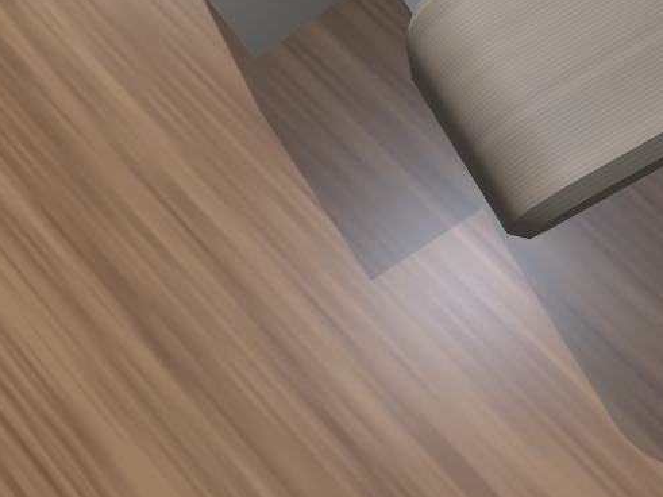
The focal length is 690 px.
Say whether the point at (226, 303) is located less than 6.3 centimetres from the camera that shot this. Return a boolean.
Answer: False
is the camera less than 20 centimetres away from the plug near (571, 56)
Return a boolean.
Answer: True
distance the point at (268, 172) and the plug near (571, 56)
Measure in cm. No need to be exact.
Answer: 6
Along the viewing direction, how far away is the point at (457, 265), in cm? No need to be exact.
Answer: 13
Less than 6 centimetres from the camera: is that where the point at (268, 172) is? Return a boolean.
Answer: False
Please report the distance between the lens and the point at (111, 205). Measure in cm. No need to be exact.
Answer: 14
